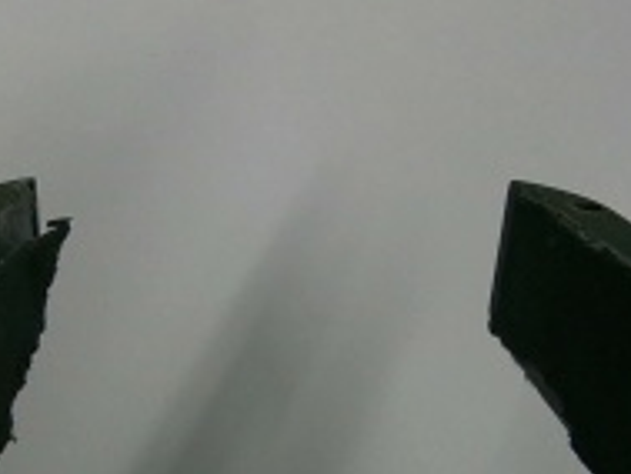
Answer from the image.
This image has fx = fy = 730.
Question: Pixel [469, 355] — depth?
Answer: Estimated at 18 centimetres.

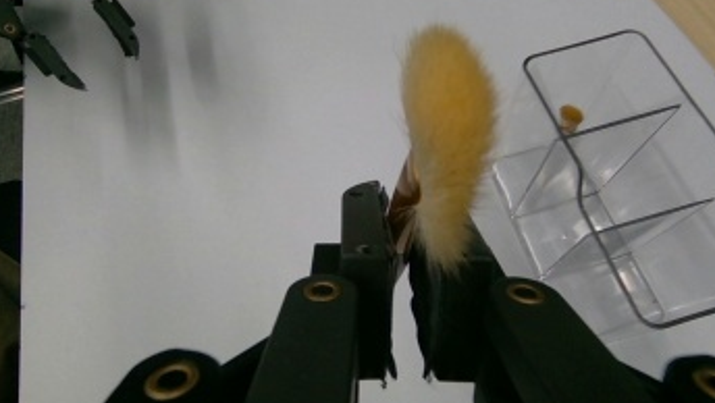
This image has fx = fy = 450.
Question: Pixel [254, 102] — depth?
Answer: Estimated at 33 centimetres.

